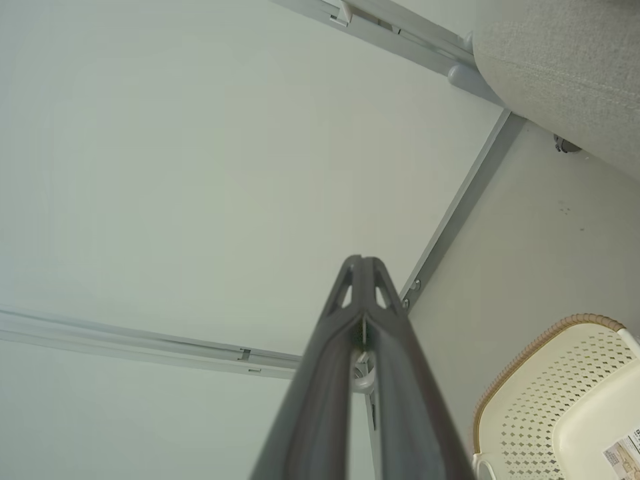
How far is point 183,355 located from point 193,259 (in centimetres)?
31.2

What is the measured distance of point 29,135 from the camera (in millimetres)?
743

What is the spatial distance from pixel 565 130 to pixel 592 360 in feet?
1.042

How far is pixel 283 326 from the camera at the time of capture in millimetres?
1070

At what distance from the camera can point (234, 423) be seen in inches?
34.95

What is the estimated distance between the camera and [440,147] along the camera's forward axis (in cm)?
75.6

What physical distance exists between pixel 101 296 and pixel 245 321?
413 mm

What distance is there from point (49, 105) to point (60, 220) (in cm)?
28.9

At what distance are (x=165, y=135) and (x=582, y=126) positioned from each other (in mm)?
759

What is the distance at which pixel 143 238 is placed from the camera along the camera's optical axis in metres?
0.889

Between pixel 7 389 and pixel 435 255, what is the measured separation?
3.824 ft

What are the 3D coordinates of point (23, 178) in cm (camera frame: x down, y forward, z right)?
(-14.3, 79.8, -68.8)

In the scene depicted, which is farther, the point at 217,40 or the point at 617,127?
the point at 217,40

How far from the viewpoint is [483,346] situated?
705 mm

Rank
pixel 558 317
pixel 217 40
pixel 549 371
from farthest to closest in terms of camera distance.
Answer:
pixel 217 40, pixel 558 317, pixel 549 371

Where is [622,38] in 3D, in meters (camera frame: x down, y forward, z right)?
(-0.130, 0.183, 0.192)

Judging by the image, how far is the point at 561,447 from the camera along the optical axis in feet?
1.508

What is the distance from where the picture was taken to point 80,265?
93.4 centimetres

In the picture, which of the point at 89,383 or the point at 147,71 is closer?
the point at 147,71

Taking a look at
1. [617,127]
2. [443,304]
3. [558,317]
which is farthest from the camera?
[443,304]

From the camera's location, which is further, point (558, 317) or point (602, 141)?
point (558, 317)

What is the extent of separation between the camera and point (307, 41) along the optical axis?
647 millimetres

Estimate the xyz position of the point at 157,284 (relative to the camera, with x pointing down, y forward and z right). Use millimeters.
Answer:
(126, 971, -461)
